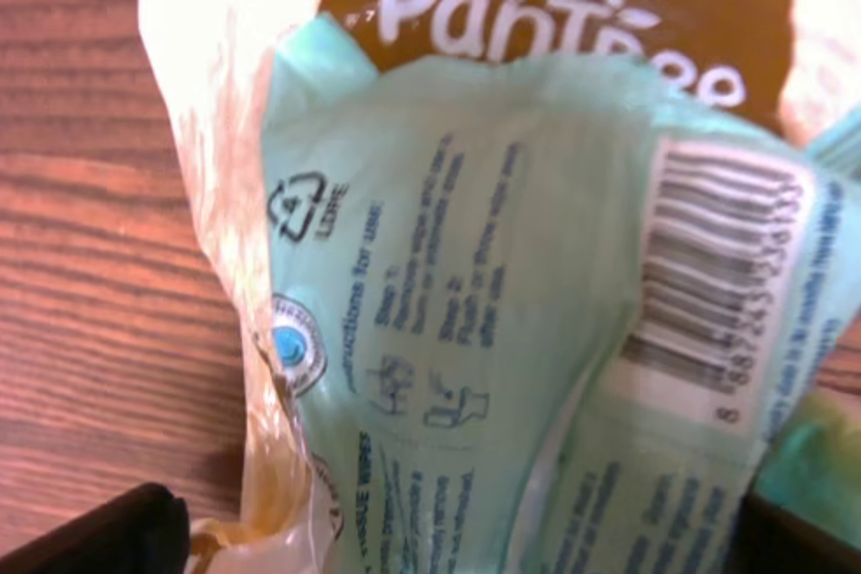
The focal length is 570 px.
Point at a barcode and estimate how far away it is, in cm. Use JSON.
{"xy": [730, 195], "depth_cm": 8.5}
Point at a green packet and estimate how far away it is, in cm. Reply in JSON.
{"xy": [577, 269], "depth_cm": 8.5}
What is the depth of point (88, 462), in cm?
16.0
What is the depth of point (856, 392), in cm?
12.7
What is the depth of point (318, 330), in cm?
8.9
